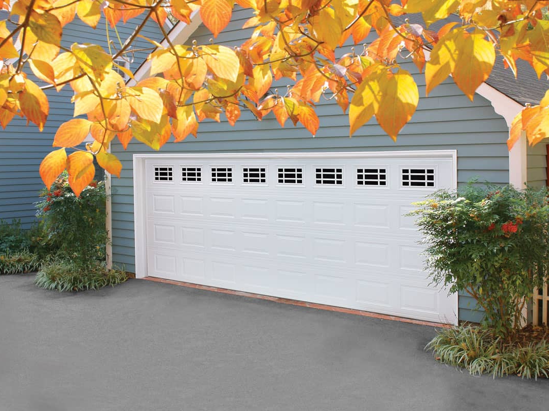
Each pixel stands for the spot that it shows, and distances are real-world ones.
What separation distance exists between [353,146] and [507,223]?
2545mm

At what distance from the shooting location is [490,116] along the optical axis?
6.54 metres

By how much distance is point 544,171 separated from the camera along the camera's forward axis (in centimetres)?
708

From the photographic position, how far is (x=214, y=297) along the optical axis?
868cm

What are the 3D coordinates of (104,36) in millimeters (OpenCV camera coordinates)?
(-4002, -3995, 13663)

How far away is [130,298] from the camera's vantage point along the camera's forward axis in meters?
8.84

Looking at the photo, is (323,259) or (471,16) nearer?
(471,16)

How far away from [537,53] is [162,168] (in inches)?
349

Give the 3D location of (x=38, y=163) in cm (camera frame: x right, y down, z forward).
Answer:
(-540, -97, 1325)

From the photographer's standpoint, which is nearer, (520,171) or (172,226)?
(520,171)

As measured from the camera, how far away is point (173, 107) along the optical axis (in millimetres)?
1646

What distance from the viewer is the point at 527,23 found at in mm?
1251

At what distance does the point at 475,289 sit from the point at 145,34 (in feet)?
35.9

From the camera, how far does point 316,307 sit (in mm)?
7951

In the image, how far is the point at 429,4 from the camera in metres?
1.19

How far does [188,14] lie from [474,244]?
185 inches

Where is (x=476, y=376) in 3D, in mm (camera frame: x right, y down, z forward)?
(1885, 1600, 5414)

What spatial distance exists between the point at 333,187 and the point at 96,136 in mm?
6518

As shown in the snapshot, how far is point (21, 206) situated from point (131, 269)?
432 cm

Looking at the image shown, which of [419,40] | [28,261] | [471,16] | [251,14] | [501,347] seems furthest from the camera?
[28,261]

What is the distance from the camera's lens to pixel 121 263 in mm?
10377

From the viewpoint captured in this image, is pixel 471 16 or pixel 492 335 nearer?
pixel 471 16

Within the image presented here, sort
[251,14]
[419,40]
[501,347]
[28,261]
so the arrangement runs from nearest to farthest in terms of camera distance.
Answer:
[419,40] < [501,347] < [251,14] < [28,261]
